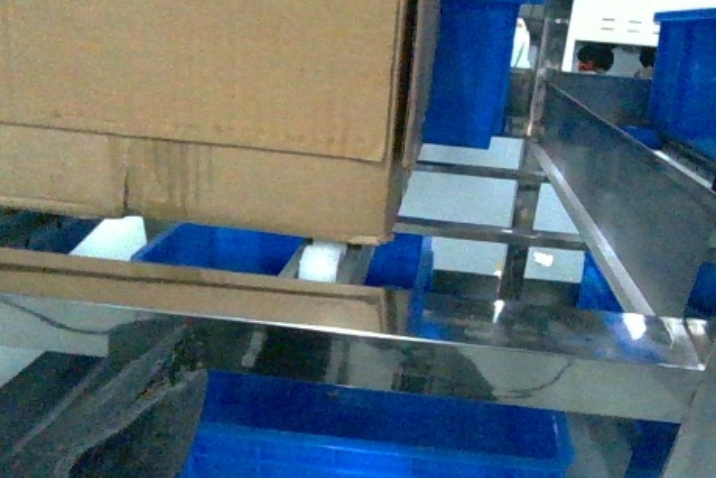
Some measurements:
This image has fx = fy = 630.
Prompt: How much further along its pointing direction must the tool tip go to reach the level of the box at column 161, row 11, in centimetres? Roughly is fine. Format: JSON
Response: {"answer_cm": 26}

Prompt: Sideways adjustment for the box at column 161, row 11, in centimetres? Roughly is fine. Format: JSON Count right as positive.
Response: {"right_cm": -14}

